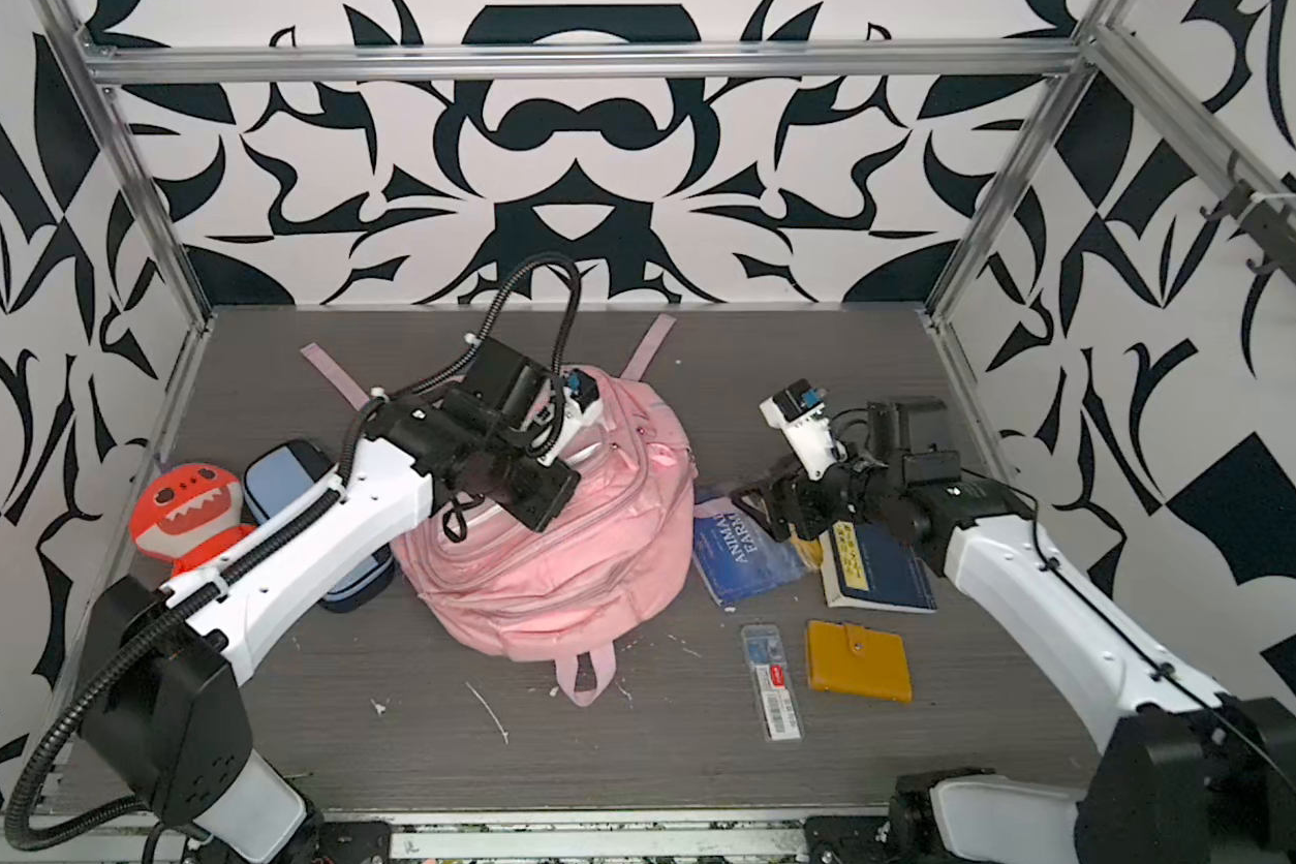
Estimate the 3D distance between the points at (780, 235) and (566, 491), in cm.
67.4
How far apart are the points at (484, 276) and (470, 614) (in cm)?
60.3
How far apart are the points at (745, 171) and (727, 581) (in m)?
0.574
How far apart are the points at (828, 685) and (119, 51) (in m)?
1.109
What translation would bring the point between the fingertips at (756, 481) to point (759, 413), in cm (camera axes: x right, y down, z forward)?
-1.6, -7.6, -6.9
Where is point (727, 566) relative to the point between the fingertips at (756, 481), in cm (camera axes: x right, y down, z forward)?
-1.1, 11.4, 8.5
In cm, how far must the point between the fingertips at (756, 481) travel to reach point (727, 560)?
14.4
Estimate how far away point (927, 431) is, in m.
0.665
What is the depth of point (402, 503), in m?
0.544
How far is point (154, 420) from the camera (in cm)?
118.1
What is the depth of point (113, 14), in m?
0.923
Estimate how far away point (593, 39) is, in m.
0.960
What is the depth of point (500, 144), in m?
1.079
